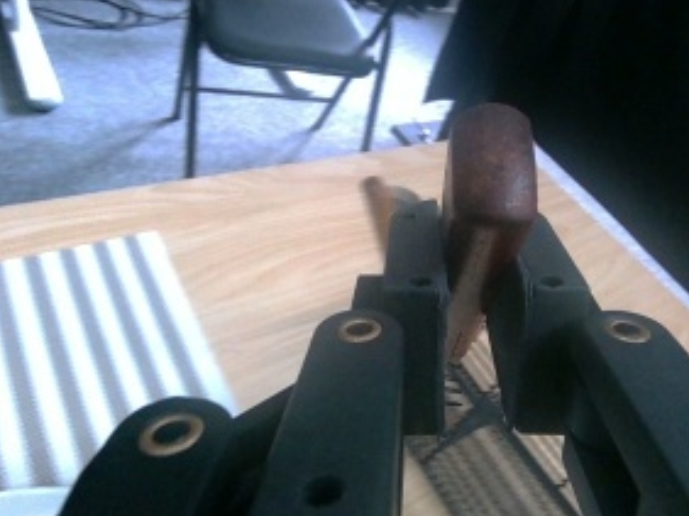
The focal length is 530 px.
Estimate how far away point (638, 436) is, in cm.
5.6
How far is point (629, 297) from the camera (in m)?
0.59
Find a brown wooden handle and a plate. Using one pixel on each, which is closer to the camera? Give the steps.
Brown wooden handle: at (489, 199), depth ≈ 7.7 cm
Plate: at (47, 497), depth ≈ 27.6 cm
Depths: 7.7 < 27.6
Closer to the camera: brown wooden handle
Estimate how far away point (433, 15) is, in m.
2.57
